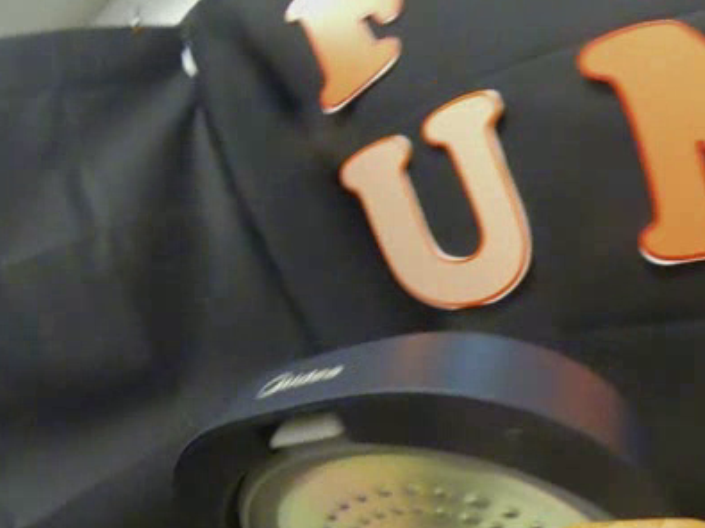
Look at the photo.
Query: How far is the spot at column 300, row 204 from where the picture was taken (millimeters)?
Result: 811
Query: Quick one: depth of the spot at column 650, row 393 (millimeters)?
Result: 563
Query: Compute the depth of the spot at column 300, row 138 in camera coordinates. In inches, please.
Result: 31.4
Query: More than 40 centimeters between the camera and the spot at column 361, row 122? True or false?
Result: true
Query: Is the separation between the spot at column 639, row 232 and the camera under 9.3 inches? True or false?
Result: false
